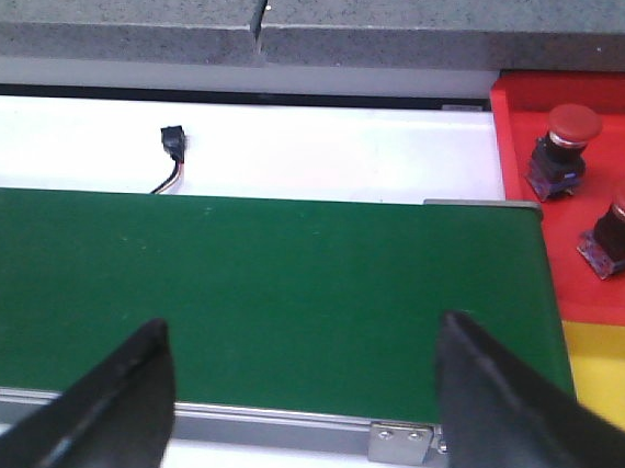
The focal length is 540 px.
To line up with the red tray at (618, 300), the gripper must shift right.
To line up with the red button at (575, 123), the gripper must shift right.
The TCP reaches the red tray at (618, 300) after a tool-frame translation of 228 mm right, 132 mm down and 253 mm forward.
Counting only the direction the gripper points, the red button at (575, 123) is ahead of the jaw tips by 305 mm.
